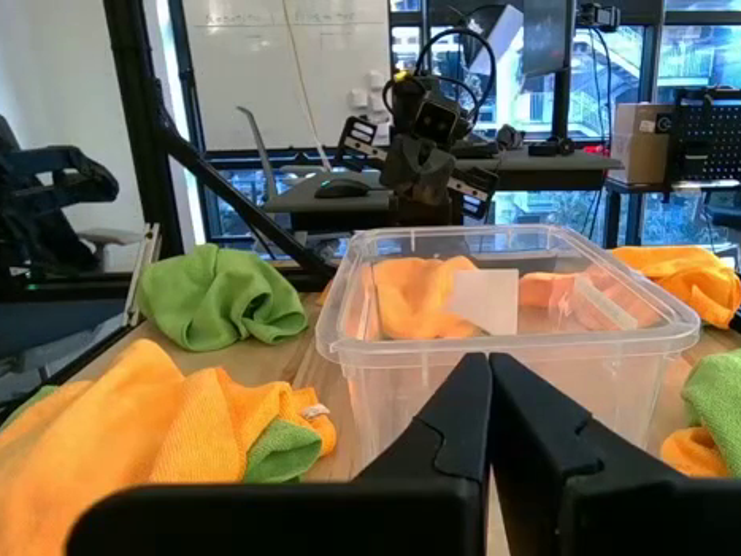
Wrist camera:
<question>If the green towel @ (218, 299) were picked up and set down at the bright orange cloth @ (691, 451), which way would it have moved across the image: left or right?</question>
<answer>Right</answer>
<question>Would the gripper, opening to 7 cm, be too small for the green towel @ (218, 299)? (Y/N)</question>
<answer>Y</answer>
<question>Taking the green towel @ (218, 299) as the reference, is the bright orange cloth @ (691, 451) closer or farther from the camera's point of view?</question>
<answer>Closer</answer>
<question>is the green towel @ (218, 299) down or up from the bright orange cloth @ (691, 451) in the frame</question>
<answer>Up</answer>
